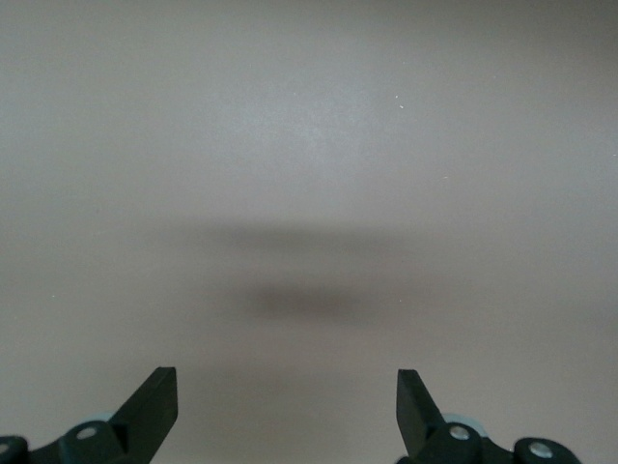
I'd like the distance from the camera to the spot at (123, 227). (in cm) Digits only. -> 45.5
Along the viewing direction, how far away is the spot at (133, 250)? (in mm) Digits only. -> 460
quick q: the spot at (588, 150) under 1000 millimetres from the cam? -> Yes.
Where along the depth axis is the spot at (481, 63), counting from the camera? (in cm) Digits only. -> 42.8
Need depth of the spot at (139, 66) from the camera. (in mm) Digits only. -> 427
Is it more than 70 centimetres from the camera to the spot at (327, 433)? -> No.
